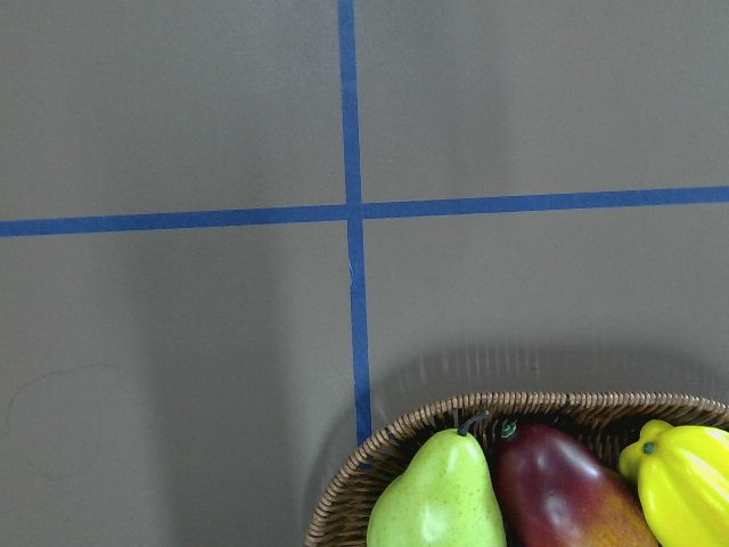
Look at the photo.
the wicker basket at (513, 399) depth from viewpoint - 30cm
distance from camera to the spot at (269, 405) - 34cm
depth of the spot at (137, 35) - 33cm
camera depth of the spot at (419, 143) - 33cm
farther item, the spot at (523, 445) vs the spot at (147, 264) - the spot at (147, 264)
